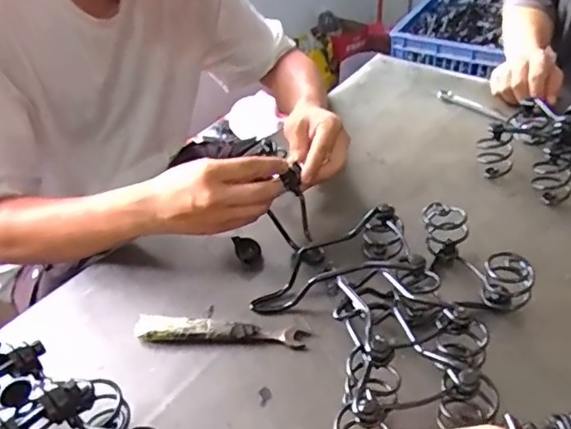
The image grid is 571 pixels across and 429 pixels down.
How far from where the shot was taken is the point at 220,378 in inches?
19.90

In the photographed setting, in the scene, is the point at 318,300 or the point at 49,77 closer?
the point at 318,300

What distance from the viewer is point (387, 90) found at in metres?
0.934

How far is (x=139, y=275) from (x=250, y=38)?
0.502 metres

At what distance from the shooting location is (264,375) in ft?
1.657

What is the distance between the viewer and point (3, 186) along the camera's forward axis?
0.648 metres

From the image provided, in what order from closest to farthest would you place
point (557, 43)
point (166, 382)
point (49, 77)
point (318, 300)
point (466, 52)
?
1. point (166, 382)
2. point (318, 300)
3. point (49, 77)
4. point (557, 43)
5. point (466, 52)

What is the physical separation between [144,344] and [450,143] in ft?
1.600

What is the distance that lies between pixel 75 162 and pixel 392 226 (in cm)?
51.4

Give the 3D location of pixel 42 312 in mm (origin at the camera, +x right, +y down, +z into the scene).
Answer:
(-258, 104, 585)

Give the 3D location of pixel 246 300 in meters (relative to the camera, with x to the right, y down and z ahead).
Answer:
(-0.040, 0.089, 0.572)

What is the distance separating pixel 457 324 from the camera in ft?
1.516

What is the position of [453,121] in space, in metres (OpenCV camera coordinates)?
(0.247, -0.137, 0.813)

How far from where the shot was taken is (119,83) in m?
0.864

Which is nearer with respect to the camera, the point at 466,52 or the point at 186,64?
the point at 186,64

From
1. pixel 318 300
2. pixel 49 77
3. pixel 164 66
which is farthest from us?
pixel 164 66

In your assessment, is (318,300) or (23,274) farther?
(23,274)

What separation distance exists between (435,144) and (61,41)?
52.9 centimetres

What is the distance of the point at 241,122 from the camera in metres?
1.412

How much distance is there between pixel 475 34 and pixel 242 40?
4.260ft

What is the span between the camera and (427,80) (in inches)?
37.05

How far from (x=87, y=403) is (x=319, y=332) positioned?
0.710ft

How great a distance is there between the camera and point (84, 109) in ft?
2.683
